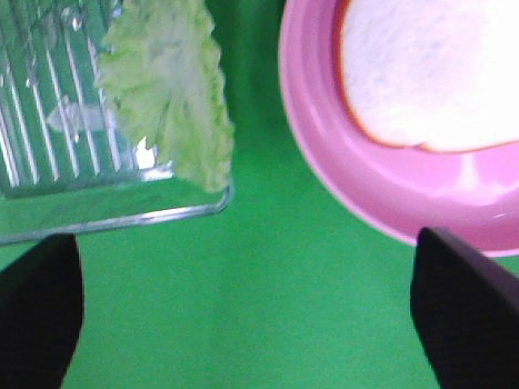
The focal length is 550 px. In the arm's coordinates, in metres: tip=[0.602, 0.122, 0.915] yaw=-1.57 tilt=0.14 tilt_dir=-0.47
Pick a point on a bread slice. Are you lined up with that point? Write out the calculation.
Bread slice: at (466, 52)
Where the gripper would land: (224, 142)
Error right in the picture ≈ 0.120 m
Error up in the picture ≈ 0.033 m
Picture right, in the arm's axes = (cos(yaw), sin(yaw)) = (cos(-1.57), sin(-1.57)) = (0.001, -1.000)
Picture up, in the arm's axes = (-sin(yaw), cos(yaw)) = (1.000, 0.001)
Move = error right × picture right + error up × picture up = 0.120 × (0.001, -1.000) + 0.033 × (1.000, 0.001) = (0.033, -0.120) m
Goal = tip + move = (0.602, 0.122) + (0.033, -0.120) = (0.635, 0.002) m
Length of the move = √(0.033² + (-0.120)²) = 0.124 m
Lined up (within 0.02 m)? 0.124 ≥ 0.02, so no
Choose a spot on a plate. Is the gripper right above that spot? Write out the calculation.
Plate: at (518, 197)
Where the gripper would land: (224, 142)
Error right in the picture ≈ 0.165 m
Error up in the picture ≈ -0.046 m
Picture right, in the arm's axes = (cos(yaw), sin(yaw)) = (cos(-1.57), sin(-1.57)) = (0.001, -1.000)
Picture up, in the arm's axes = (-sin(yaw), cos(yaw)) = (1.000, 0.001)
Move = error right × picture right + error up × picture up = 0.165 × (0.001, -1.000) + (-0.046) × (1.000, 0.001) = (-0.046, -0.165) m
Goal = tip + move = (0.602, 0.122) + (-0.046, -0.165) = (0.556, -0.043) m
Length of the move = √((-0.046)² + (-0.165)²) = 0.171 m
Lined up (within 0.02 m)? 0.171 ≥ 0.02, so no
